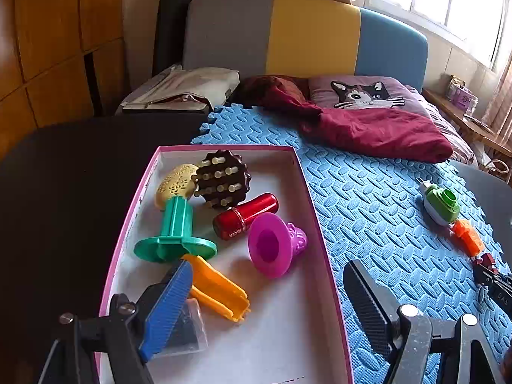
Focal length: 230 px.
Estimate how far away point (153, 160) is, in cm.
27.2
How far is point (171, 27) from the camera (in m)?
0.803
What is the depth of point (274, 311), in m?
0.183
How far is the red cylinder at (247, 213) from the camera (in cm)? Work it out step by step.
True size ≈ 7.3 cm
Edges: (215, 231), (276, 198)
Size in the image = sqrt((276 - 215)^2 + (231 - 198)^2) = 69 px
Distance = focal length * true size / size in the image = 230 * 7.3 / 69 = 24.3 cm
